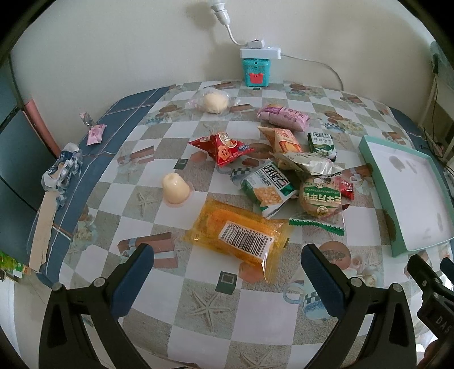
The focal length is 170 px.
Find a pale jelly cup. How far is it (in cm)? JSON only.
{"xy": [176, 189], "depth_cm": 22.9}
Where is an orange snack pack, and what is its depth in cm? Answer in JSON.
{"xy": [238, 233], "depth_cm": 16.9}
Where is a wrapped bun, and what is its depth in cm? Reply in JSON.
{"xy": [214, 103], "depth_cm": 34.6}
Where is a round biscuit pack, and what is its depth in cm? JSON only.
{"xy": [319, 199], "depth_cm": 17.5}
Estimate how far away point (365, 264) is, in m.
0.16
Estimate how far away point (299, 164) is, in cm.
17.5
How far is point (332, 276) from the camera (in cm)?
6.5
